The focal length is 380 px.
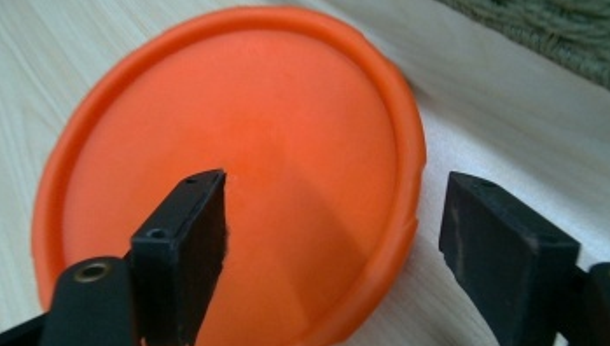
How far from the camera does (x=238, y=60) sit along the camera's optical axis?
0.530 feet

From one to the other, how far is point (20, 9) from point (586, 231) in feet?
1.12

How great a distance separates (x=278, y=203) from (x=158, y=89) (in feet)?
0.27

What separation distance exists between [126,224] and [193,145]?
4.2 centimetres

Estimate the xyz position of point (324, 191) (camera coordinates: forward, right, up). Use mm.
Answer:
(135, 7, -6)

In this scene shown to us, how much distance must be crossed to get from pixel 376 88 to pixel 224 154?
0.07 meters

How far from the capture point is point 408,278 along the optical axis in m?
0.12

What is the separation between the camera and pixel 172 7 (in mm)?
211

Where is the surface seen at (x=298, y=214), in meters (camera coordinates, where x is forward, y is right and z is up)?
(0.136, -0.003, -0.015)

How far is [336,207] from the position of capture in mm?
131

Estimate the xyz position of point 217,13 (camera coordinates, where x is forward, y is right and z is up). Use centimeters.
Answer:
(16.5, -3.8, 7.0)

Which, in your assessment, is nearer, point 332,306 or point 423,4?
point 332,306

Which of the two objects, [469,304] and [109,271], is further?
[469,304]

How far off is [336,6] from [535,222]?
14.1cm

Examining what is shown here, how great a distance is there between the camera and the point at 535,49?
0.458ft

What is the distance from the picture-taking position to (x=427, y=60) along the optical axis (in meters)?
0.15

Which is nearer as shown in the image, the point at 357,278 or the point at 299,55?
the point at 357,278

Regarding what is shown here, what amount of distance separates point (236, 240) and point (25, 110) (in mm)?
163

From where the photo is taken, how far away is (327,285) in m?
0.12

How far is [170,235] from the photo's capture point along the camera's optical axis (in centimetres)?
6.7

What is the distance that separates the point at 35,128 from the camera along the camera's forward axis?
0.666ft

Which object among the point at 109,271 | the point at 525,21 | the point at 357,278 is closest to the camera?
the point at 109,271

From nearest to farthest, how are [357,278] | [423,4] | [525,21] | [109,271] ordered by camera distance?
[109,271] < [357,278] < [525,21] < [423,4]
